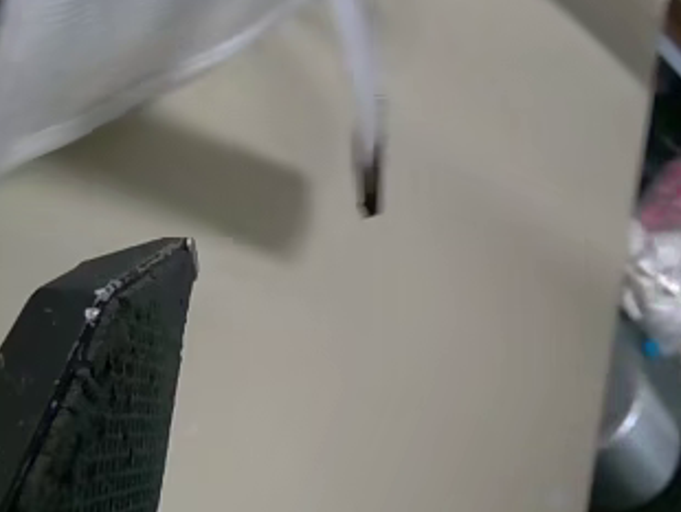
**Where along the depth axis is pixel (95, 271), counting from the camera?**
The depth is 8.4 cm.

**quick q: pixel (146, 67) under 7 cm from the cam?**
no

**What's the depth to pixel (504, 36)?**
Estimated at 28.5 cm.

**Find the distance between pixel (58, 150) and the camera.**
Looks like 16.7 cm.

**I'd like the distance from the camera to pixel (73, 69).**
It's 15.2 cm away.

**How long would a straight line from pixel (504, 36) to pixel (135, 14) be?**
Somewhere around 16.1 cm.

